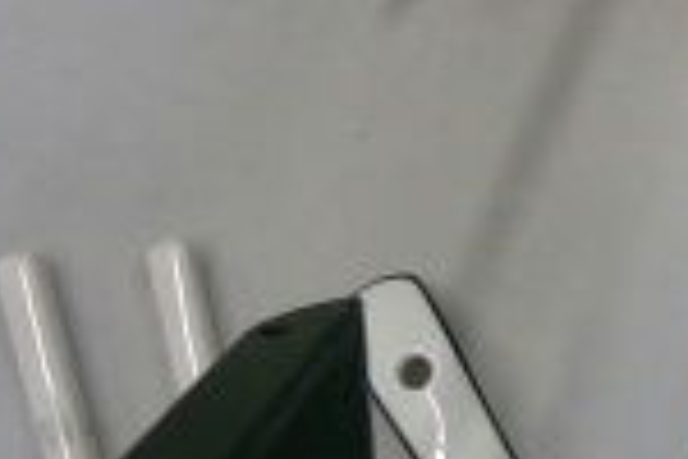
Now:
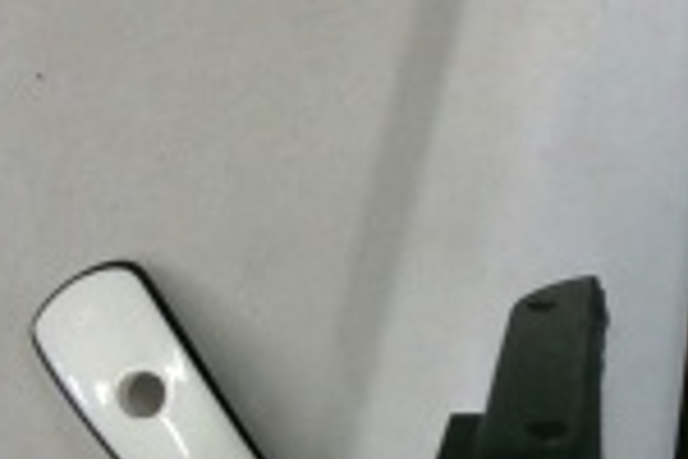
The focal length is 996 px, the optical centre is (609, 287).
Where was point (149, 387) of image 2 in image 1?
[420, 367]
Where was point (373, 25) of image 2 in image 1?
[610, 112]
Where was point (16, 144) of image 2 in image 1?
[339, 183]
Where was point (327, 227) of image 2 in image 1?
[561, 263]
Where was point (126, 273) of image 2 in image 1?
[409, 282]
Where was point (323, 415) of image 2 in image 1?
[544, 413]
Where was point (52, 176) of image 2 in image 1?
[362, 208]
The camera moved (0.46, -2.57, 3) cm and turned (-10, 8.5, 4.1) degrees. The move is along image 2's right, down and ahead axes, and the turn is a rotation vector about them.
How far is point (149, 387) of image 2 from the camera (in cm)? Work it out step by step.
Match in image 1: (420, 367)
Lens distortion: small
Corrected for the turn = (420, 367) rotated by (10, -8.5, -4.1) degrees = (261, 212)
Shift in y = 212 - 387 = -175 px
Pixels from centre = 212 - 287 = -75 px
Depth = (focal length * move down - pixels from centre * move ahead) / shift = (996 * (-2.57) - (-75) * 3) / (-175) = (-2559.72 - (-225)) / (-175) = -2334.72 / (-175) = 13.3 cm
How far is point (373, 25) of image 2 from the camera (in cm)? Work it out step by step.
Match in image 1: (610, 112)
Lens distortion: small
Corrected for the turn = (610, 112) rotated by (10, -8.5, -4.1) degrees = (437, -72)
Shift in y = -72 - 25 = -97 px
Pixels from centre = -72 - 287 = -359 px
Depth = (focal length * move down - pixels from centre * move ahead) / shift = (996 * (-2.57) - (-359) * 3) / (-97) = (-2559.72 - (-1077)) / (-97) = -1482.72 / (-97) = 15.3 cm
